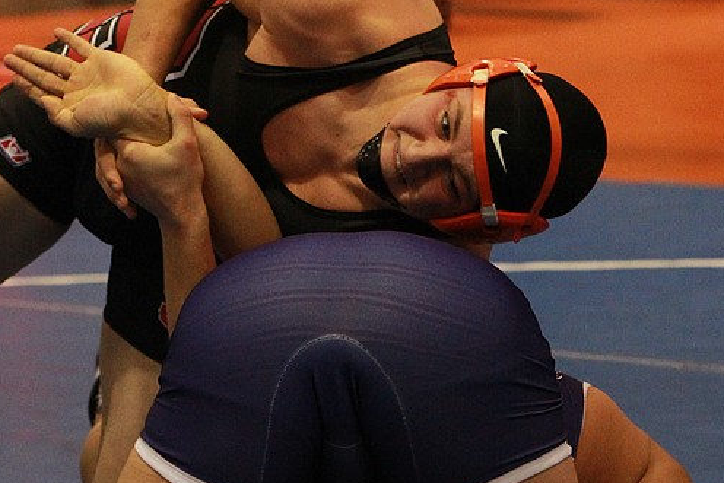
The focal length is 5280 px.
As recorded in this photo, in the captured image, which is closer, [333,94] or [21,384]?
[333,94]

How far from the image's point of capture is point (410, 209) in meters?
6.04

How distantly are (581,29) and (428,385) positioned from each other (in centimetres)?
1045

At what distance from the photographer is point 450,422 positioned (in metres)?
5.76

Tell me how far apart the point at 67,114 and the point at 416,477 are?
648 millimetres

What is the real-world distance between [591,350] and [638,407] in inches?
28.8

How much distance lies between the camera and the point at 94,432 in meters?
7.13

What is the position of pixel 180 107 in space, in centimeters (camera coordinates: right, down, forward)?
(-21, -15, 605)

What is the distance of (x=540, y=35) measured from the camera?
15821 millimetres

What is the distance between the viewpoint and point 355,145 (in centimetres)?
629

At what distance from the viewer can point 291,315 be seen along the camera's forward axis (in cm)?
579

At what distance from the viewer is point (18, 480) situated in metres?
7.77

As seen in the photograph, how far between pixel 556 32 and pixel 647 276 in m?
5.80

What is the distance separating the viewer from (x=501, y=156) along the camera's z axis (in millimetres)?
5851

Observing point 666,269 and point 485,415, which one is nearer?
point 485,415

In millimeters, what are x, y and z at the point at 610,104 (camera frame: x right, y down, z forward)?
(652, -360, 13864)

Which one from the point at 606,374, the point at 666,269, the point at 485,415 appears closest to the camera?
the point at 485,415

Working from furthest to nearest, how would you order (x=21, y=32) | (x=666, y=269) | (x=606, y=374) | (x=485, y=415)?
(x=21, y=32), (x=666, y=269), (x=606, y=374), (x=485, y=415)

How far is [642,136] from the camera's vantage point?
13076 mm

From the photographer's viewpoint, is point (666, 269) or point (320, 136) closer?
point (320, 136)

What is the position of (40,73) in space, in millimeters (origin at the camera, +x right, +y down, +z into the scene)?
(-383, -200, 6282)

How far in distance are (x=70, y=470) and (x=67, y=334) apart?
167cm

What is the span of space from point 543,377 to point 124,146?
0.54 m
